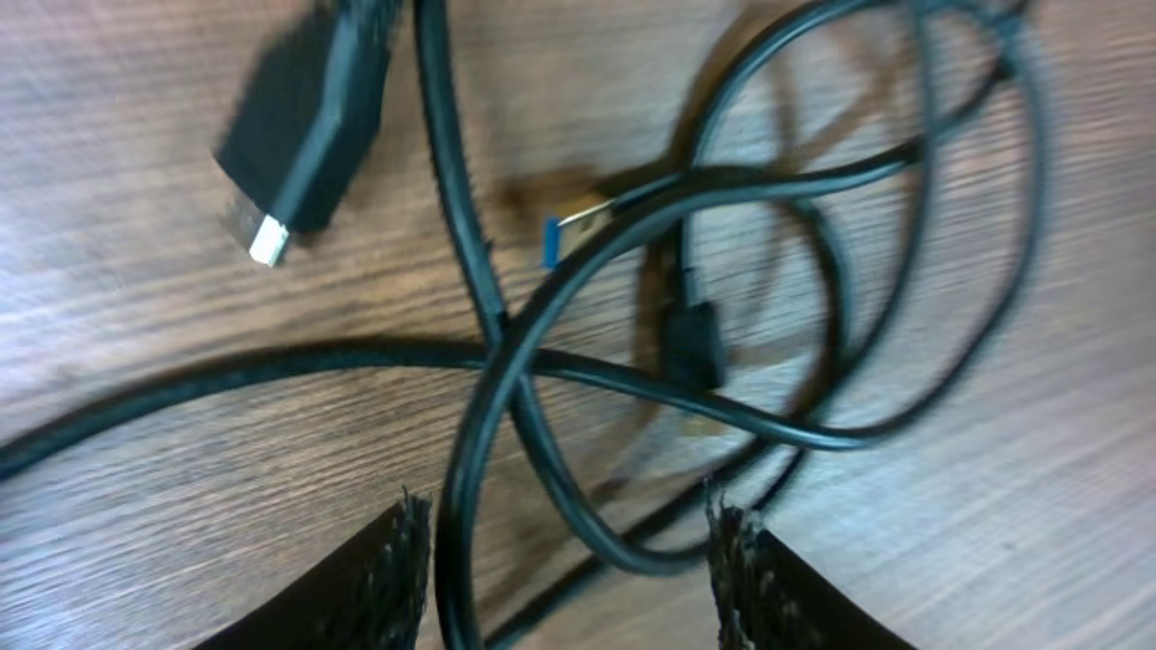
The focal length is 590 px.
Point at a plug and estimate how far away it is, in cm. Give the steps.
Location: (307, 120)
Opposite edges: (245, 92), (367, 147)
Apparent span = √((367 − 245)² + (147 − 92)²) = 134 px
True span ≈ 2.0 cm
Distance from the camera = focal length × true span / apparent span = 590 × 2.0 / 134 = 8.8 cm
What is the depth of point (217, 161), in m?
0.10
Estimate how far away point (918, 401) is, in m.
0.19
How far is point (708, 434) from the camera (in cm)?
15.8
